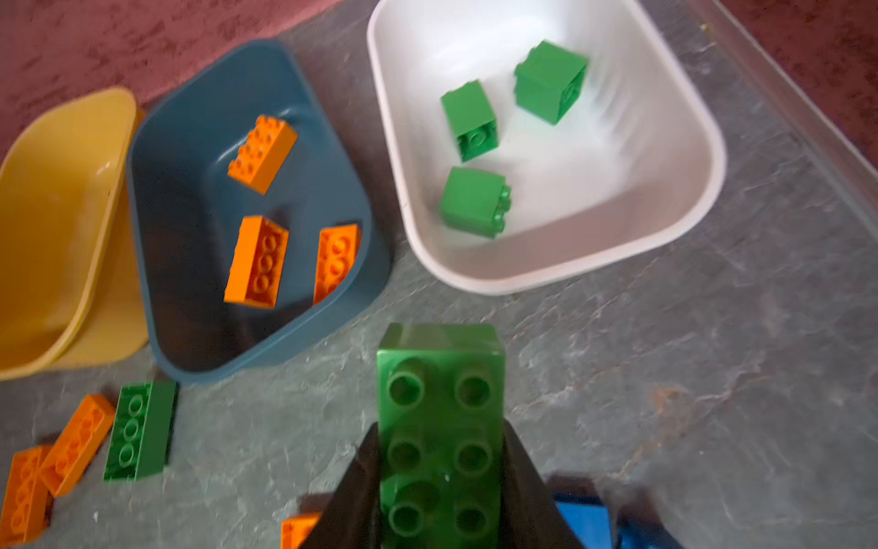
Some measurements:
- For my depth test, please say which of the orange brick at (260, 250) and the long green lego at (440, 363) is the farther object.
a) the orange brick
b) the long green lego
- a) the orange brick
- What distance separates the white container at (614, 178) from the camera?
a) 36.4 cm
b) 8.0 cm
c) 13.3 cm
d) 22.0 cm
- d) 22.0 cm
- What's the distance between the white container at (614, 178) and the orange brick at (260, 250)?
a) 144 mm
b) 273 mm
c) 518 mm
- b) 273 mm
